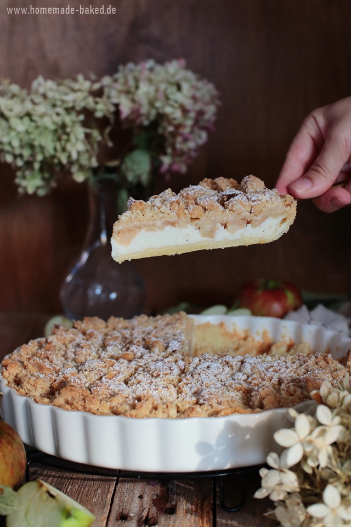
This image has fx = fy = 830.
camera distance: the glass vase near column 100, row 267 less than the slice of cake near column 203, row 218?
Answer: No
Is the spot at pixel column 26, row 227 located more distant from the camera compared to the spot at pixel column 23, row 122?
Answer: Yes
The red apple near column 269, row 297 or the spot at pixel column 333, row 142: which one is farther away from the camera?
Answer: red apple near column 269, row 297
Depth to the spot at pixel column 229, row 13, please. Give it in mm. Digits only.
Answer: 973
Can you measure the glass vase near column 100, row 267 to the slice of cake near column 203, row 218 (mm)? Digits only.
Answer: 270
